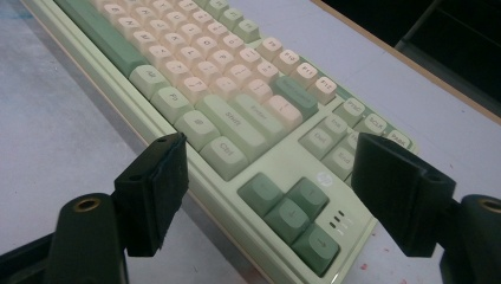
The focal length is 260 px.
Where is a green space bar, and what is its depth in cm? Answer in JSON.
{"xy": [117, 49], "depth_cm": 16.7}
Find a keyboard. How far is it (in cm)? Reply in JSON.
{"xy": [202, 78], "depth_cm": 17.6}
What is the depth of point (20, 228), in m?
0.115
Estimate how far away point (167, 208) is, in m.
0.078
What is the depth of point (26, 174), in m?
0.129
